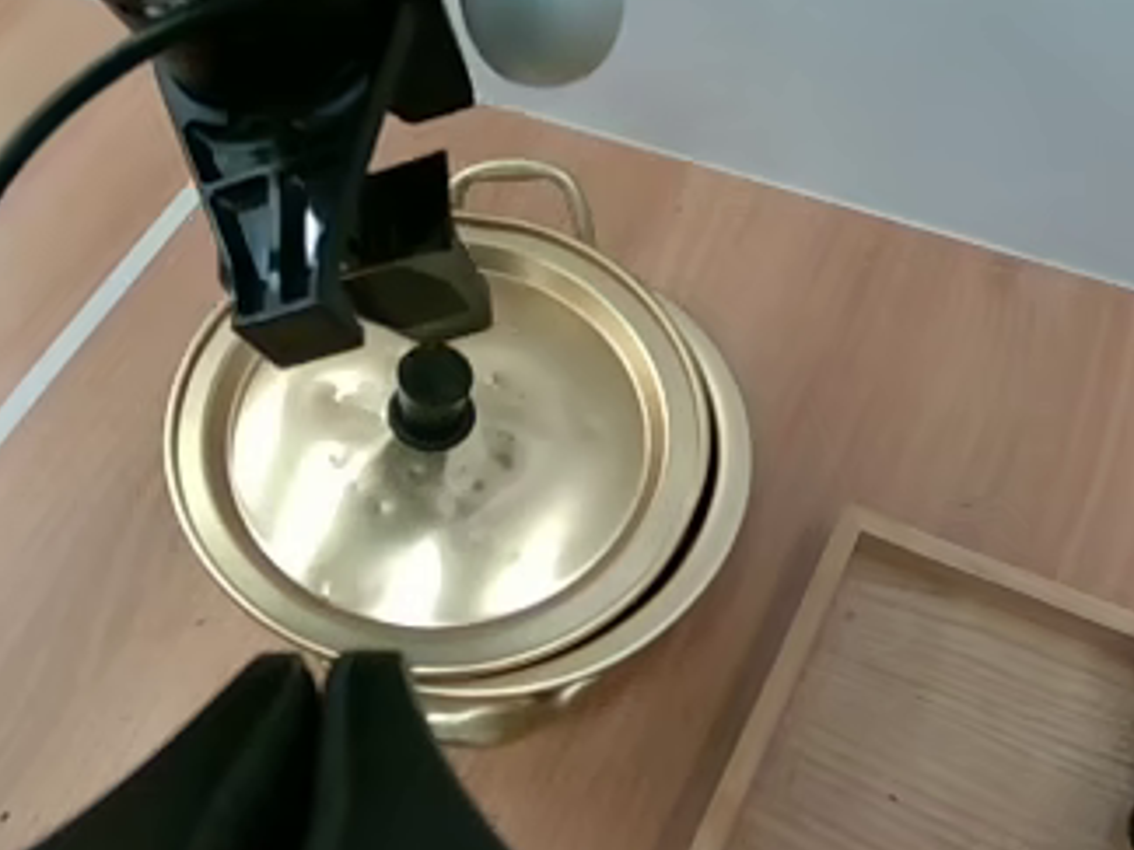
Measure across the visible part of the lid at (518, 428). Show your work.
Real size ≈ 16.4 cm
Edges: (204, 555), (691, 360)
Size in pixels = √((691 - 204)² + (555 - 360)²) = 525 px
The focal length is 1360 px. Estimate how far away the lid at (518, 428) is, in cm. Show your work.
Depth = focal length × real size / size in pixels = 1360 × 16.4 / 525 = 42.5 cm
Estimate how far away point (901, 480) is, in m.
0.481
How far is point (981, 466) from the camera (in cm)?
48.1
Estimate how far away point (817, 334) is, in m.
0.524
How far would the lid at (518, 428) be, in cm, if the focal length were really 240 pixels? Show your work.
Depth = focal length × real size / size in pixels = 240 × 16.4 / 525 = 7.5 cm
